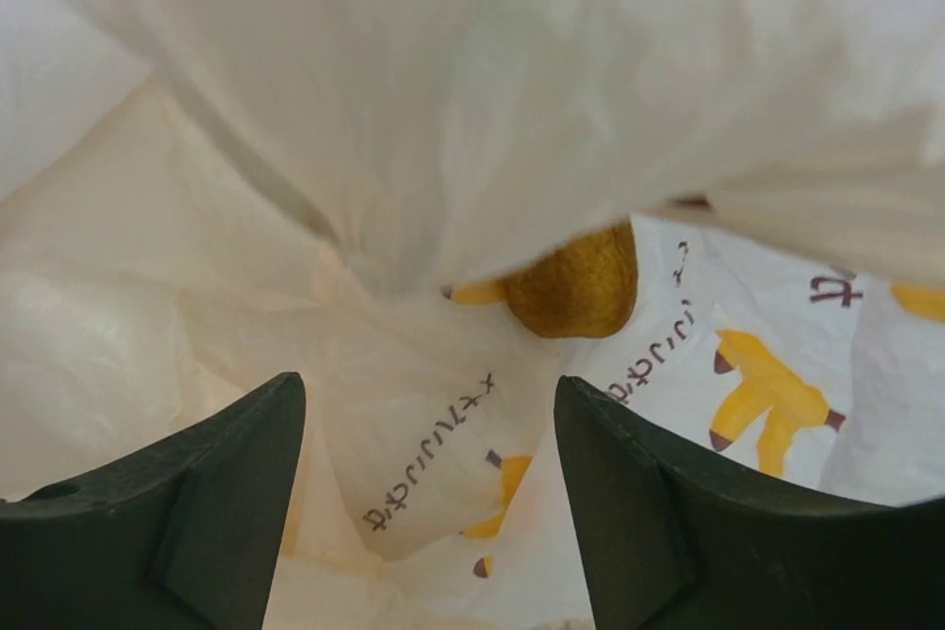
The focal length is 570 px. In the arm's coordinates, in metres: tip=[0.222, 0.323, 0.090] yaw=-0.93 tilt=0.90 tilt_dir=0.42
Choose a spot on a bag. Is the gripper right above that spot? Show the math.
Bag: pixel (359, 150)
Spot straight below the gripper: (374, 359)
Gap right in the image ≈ -0.006 m
Gap up in the image ≈ 0.084 m
Image right, in the arm's axes = (cos(yaw), sin(yaw)) = (cos(-0.93), sin(-0.93)) = (0.598, -0.802)
Image up, in the arm's axes = (-sin(yaw), cos(yaw)) = (0.802, 0.598)
Move = gap right × image right + gap up × image up = -0.006 × (0.598, -0.802) + 0.084 × (0.802, 0.598) = (0.064, 0.055) m
Target = tip + move = (0.222, 0.323) + (0.064, 0.055) = (0.286, 0.378) m
Distance to move = √(0.064² + 0.055²) = 0.084 m
Lined up (within 0.02 m)? 0.084 ≥ 0.02, so no
